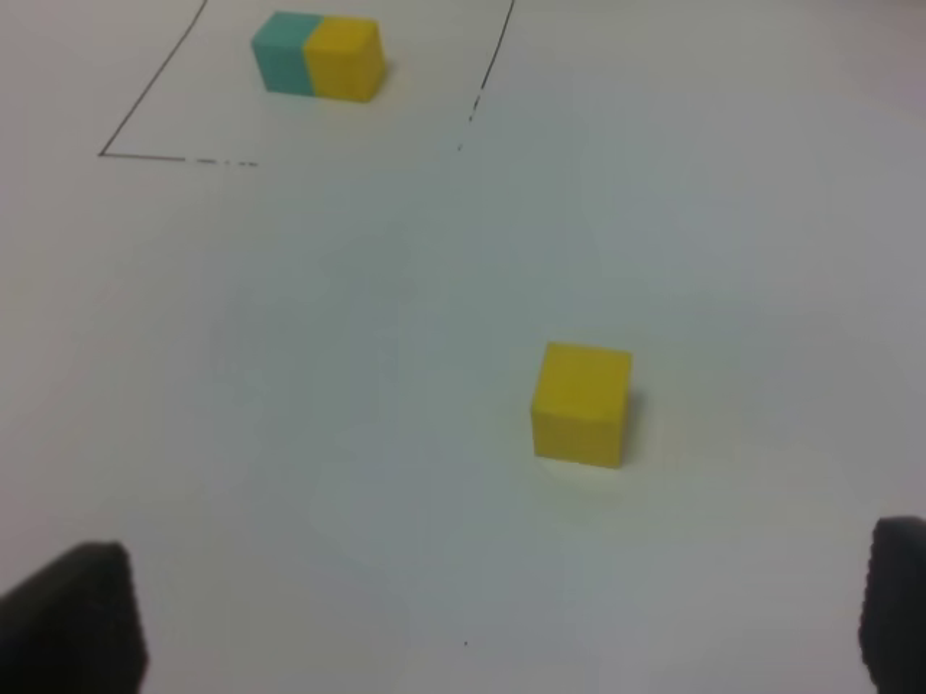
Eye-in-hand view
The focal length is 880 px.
Someone wants to drag the yellow block @ (583, 383) to the teal block @ (281, 36). Do they drag it right or left in the picture?
A: left
B: right
A
Would the yellow block @ (583, 383) be narrow enough to fit between fingers spread 26 millimeters apart?
A: Yes
B: No
B
To reach where the yellow block @ (583, 383) sits, must the teal block @ (281, 36) move closer to the camera or farther from the camera?
A: farther
B: closer
B
Picture-wise, is the teal block @ (281, 36) up or down from the yellow block @ (583, 383)?
A: up
B: down
A
